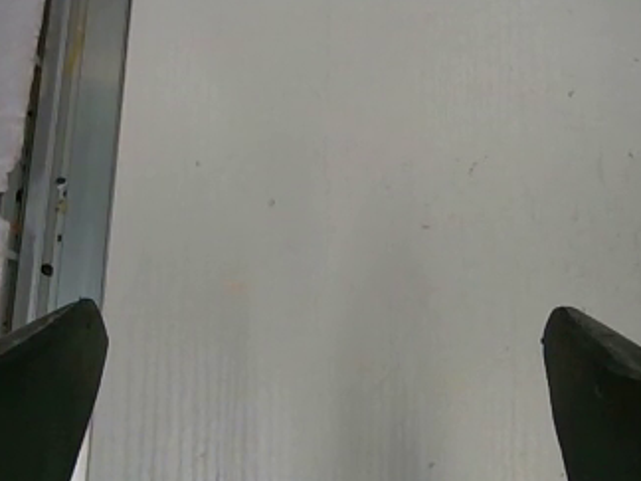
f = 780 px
the spot at (6, 248) depth from viewpoint	0.335m
the spot at (111, 377) depth from viewpoint	0.317m
camera-to-spot at (20, 301) distance	0.332m
